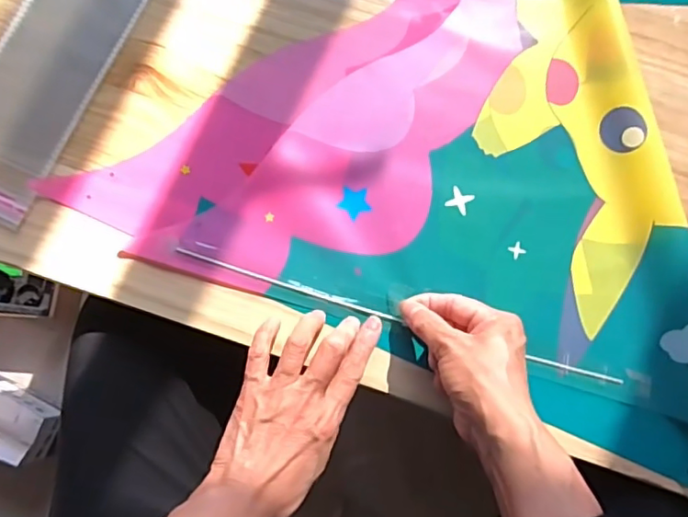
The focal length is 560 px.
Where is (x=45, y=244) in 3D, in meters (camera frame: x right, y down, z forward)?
(-0.232, -0.011, 0.440)

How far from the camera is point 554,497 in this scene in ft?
0.977

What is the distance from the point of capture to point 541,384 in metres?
0.434

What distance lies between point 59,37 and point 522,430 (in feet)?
1.551

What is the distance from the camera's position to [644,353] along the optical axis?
43.4cm

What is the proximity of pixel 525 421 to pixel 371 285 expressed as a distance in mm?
159

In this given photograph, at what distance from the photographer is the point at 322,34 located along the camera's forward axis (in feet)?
1.546

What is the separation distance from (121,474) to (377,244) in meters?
0.256

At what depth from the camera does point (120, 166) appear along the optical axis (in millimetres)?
453

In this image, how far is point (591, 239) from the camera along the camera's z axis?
447 mm

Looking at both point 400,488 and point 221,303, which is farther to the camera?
point 400,488

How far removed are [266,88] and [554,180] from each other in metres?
0.246

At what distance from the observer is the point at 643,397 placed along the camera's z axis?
0.432 metres

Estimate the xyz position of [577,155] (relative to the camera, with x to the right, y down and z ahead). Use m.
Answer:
(0.191, -0.085, 0.462)

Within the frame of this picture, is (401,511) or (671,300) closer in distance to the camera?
(671,300)

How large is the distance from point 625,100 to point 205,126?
0.342 m

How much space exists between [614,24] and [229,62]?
0.318 meters

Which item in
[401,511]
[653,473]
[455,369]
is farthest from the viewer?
[401,511]

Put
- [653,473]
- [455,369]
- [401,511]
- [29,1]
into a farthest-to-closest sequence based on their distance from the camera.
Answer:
[401,511] > [29,1] > [653,473] > [455,369]

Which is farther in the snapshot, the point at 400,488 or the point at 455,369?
the point at 400,488

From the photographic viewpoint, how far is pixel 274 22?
469 millimetres

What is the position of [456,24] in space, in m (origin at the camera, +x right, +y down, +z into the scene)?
(0.095, -0.198, 0.477)

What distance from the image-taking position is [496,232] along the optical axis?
44.8 centimetres
